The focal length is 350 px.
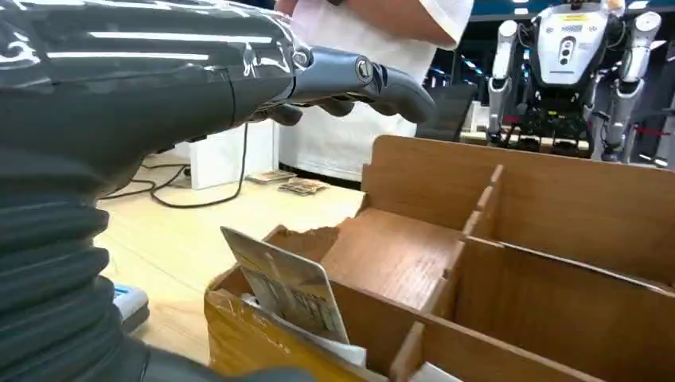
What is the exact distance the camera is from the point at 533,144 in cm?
162.4

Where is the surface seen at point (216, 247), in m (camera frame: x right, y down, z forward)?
(-0.130, 0.059, 0.375)

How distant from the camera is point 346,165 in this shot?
2.361ft

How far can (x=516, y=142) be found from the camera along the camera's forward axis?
1.67 meters

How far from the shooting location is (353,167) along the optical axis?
2.354ft

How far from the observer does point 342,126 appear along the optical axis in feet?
2.29

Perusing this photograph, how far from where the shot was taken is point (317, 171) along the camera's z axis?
73.9 cm

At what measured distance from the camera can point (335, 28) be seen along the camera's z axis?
0.67 meters

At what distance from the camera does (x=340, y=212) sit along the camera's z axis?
1.677 ft

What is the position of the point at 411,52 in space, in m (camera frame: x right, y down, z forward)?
(0.149, -0.277, 0.683)

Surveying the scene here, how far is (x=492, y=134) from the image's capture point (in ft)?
5.58
